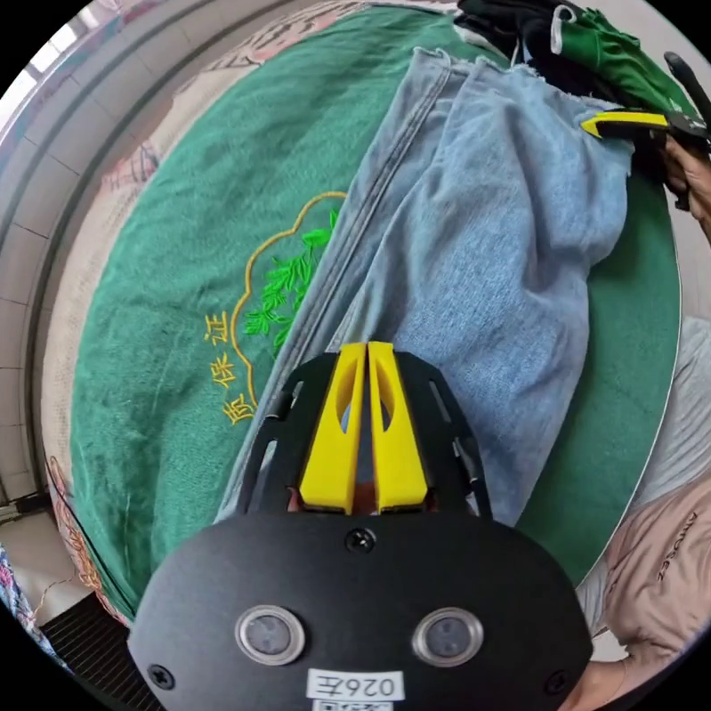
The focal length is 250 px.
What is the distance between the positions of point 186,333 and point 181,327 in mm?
11

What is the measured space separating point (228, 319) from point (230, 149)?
27.5 centimetres

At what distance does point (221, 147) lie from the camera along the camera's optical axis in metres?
0.284

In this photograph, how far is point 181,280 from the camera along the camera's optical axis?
28.6 cm

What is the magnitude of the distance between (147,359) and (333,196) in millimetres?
337

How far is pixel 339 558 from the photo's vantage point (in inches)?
1.79

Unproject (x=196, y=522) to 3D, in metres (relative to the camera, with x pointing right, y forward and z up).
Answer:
(-0.243, 0.287, -0.251)

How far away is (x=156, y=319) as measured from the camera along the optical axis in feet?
0.939

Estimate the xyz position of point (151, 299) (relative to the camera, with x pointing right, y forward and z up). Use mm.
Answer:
(-290, 285, 77)

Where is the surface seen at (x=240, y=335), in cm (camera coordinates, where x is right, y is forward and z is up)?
(-13.9, 28.6, 2.3)

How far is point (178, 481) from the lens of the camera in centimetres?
29.6

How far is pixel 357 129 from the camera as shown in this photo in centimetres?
27.8

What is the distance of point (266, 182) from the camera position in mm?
286

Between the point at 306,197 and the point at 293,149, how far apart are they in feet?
0.324

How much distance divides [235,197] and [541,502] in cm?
59.6

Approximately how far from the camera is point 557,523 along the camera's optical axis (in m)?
0.245

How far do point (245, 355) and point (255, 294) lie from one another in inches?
2.92

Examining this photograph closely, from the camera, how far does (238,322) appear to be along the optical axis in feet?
0.938
